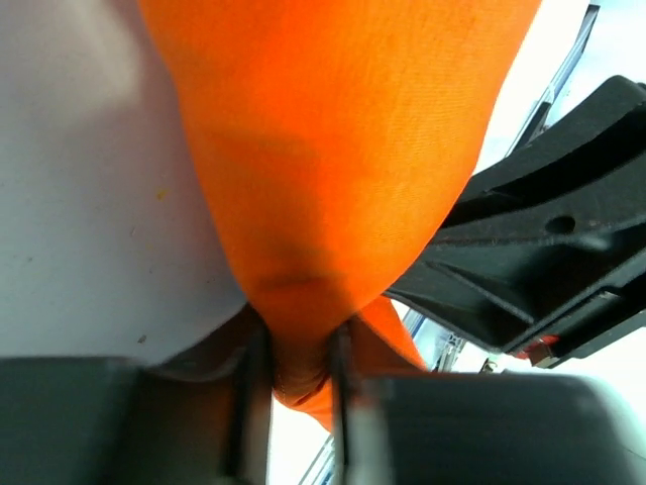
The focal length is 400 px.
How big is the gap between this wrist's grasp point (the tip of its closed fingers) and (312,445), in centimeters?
22.1

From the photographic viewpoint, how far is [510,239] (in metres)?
0.133

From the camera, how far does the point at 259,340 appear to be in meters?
0.108

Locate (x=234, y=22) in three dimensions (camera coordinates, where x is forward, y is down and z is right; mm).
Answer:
(61, -35, -14)

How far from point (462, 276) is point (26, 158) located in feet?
0.448

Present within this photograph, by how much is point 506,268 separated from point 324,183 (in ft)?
0.330

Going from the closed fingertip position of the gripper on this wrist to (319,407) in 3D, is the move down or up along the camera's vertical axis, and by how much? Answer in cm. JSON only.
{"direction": "down", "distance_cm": 3.9}

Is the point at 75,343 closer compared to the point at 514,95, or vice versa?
the point at 75,343

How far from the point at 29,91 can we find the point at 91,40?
1.3cm

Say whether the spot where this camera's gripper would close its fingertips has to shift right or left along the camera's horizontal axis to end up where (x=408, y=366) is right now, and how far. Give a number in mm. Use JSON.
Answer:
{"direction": "right", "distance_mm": 23}

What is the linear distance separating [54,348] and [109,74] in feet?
0.198

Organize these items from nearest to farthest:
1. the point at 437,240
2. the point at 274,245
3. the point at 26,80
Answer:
1. the point at 26,80
2. the point at 274,245
3. the point at 437,240

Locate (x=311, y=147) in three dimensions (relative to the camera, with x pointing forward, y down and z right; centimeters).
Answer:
(7.7, -1.9, -0.2)

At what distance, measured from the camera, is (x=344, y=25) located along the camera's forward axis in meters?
0.062

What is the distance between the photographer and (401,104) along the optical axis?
0.074 m

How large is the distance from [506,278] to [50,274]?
5.86 inches

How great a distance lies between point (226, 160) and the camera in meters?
0.081

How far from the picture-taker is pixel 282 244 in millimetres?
91

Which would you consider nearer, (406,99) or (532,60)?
(406,99)

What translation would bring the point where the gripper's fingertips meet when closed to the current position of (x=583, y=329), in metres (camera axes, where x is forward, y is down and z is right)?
(0.004, 0.016, 0.109)

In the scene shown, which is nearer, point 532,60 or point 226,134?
point 226,134

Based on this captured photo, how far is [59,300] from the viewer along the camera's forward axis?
3.30 inches

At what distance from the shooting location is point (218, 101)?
7.1cm

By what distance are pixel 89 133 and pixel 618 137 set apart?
16.1 centimetres

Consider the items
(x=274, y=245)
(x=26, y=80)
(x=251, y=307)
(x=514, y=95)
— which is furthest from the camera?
(x=514, y=95)

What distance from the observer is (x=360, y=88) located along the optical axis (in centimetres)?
7.0

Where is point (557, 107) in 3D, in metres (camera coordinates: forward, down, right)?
(0.615, -0.216, 0.372)
